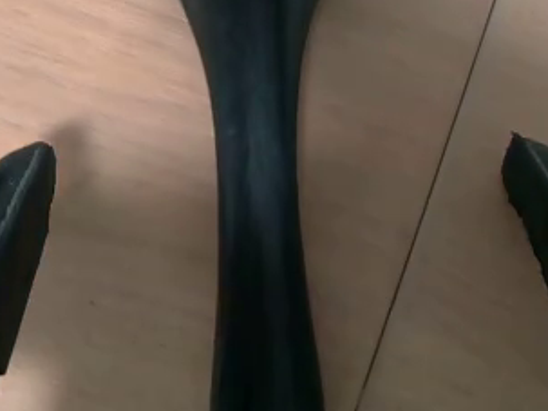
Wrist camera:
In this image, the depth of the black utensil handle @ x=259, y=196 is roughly 0.121 metres.
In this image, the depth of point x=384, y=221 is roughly 0.128 metres.
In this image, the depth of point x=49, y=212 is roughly 0.120 metres.
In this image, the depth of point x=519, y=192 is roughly 0.122 metres.
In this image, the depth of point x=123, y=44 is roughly 0.139 metres.
